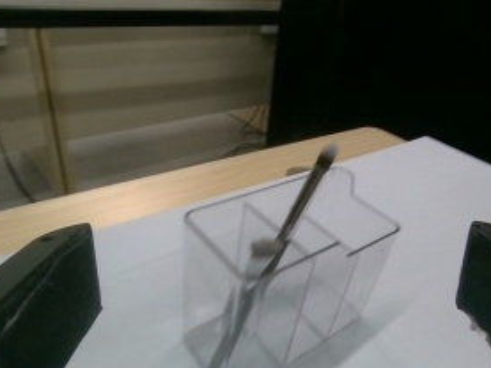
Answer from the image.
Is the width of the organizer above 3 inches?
yes
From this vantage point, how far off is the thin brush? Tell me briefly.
Roughly 7.8 inches from the viewpoint.
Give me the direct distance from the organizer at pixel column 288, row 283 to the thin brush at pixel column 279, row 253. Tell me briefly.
0.7 inches or so.
